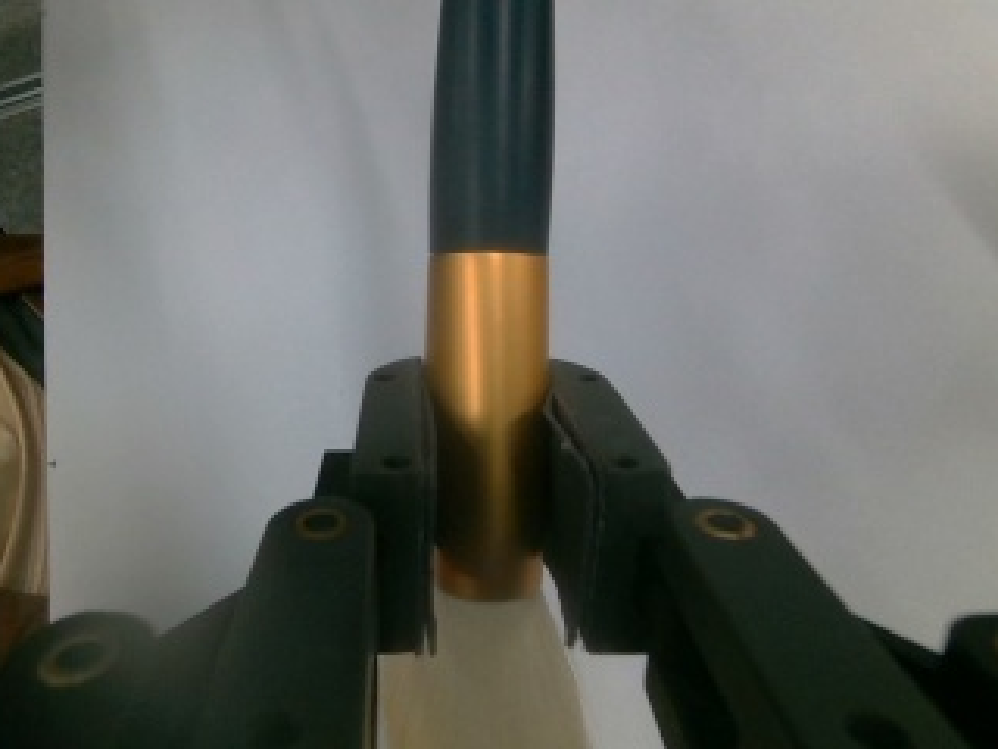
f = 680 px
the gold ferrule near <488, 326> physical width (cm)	1.3
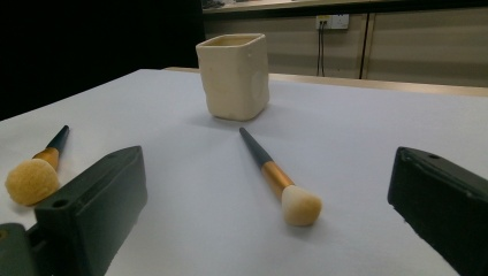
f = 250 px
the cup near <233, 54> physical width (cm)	9.5
